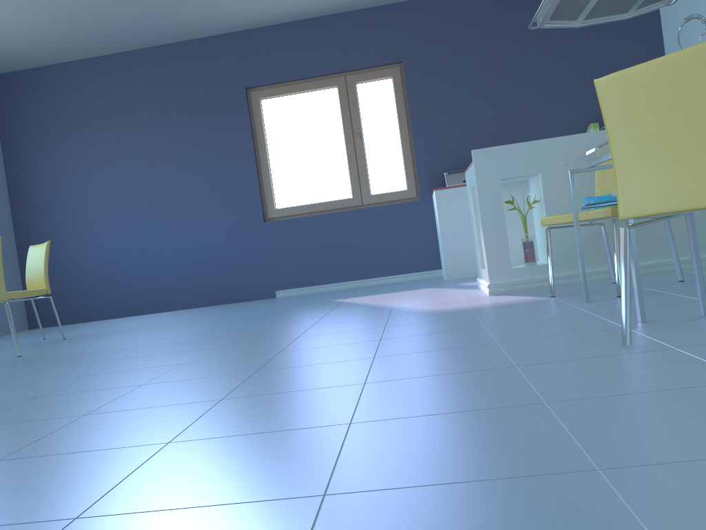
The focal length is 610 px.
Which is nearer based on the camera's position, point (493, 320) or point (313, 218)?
point (493, 320)

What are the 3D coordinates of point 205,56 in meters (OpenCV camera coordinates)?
(-1.38, -1.95, 5.71)

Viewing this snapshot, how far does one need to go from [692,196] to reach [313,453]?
1065 millimetres

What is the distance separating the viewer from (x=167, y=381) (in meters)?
2.03

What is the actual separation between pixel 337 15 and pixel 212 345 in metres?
3.84

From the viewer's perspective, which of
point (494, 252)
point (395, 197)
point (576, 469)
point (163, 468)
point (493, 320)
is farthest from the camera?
point (395, 197)

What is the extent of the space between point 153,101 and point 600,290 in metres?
4.53

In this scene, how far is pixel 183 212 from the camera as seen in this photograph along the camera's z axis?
19.0 ft

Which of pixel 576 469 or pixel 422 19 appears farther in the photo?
pixel 422 19

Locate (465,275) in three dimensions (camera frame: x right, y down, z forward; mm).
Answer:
(907, 81, 4948)

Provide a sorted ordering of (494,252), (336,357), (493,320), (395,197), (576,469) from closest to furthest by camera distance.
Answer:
(576,469) → (336,357) → (493,320) → (494,252) → (395,197)

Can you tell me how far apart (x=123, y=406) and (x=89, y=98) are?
4949 millimetres

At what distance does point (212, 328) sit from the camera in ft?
11.8

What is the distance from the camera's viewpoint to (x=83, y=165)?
5.87 m

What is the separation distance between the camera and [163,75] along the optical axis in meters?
5.76

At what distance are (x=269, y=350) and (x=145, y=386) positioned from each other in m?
0.55

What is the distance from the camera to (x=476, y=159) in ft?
10.9

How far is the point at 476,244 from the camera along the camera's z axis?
3.78 m

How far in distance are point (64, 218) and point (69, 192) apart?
251 millimetres

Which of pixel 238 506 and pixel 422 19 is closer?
pixel 238 506

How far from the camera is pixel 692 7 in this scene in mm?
4715

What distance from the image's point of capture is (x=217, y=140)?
573 cm

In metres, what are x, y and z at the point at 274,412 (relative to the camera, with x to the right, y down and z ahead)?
(-0.18, 0.34, 1.42)
